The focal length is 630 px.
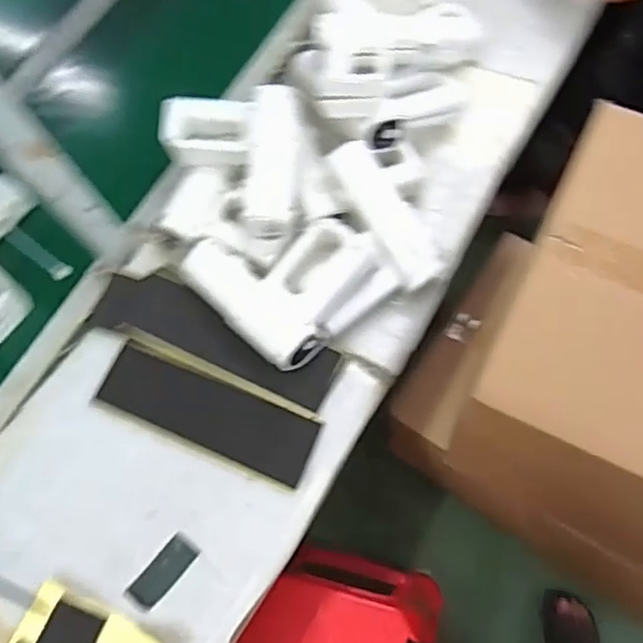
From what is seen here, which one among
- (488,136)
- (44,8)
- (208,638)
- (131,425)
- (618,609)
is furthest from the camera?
(44,8)

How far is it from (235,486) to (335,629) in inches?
13.78

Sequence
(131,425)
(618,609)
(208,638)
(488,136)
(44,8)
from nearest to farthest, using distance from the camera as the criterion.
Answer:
1. (208,638)
2. (131,425)
3. (488,136)
4. (618,609)
5. (44,8)

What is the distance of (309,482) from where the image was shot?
81.3 cm

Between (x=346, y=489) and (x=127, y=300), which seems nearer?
(x=127, y=300)

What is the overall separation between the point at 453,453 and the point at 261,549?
0.907m

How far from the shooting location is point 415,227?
0.832 metres

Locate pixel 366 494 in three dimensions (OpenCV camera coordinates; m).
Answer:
(0.116, 0.436, 1.590)

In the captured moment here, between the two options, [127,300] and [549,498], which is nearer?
[127,300]

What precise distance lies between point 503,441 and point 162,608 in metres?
1.027

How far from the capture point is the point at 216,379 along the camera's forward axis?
2.806 ft

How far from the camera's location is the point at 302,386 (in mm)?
830

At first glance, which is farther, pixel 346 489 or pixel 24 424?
pixel 346 489

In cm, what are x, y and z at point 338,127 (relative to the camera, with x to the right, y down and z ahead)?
(2.5, -27.4, 88.6)

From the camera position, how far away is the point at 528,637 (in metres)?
1.477

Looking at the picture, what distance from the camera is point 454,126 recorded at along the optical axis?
0.963 metres

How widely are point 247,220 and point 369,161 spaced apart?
7.21 inches

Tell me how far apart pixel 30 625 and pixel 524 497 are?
3.788ft

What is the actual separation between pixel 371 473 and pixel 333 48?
1.052 metres

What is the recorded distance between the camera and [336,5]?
1.012 meters

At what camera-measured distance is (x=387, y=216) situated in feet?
2.739

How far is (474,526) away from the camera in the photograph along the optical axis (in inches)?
63.69

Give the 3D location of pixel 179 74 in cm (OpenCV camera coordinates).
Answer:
(-29.2, -51.2, 131.8)
